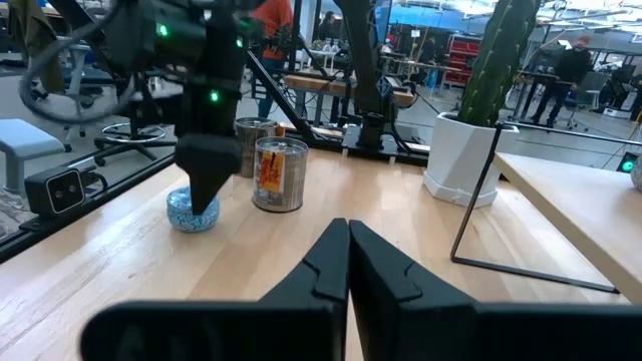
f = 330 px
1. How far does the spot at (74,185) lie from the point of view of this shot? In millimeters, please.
390 mm
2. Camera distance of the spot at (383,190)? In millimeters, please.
594 mm
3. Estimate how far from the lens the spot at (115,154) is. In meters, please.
2.714 m
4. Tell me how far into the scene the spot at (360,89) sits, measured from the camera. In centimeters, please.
66.1 cm
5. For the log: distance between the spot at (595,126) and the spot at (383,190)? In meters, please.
4.399 m
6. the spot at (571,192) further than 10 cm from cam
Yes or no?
yes
